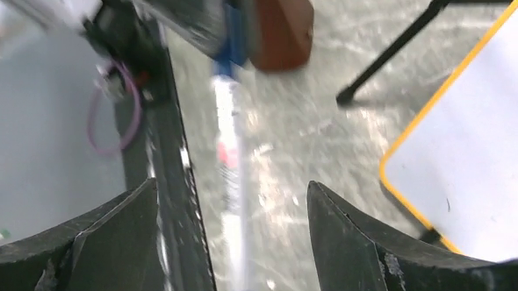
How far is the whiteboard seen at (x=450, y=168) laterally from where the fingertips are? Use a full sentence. Relative to the jaws, the side-to-side position of the whiteboard seen at (x=450, y=168) is 0.205 m to the right.
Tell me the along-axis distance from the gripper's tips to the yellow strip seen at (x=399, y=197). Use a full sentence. The forward distance from the fingertips along the gripper's axis to the yellow strip seen at (x=399, y=197) is 0.116 m.
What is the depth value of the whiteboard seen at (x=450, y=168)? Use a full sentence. The whiteboard seen at (x=450, y=168) has a depth from the camera of 0.332 m.
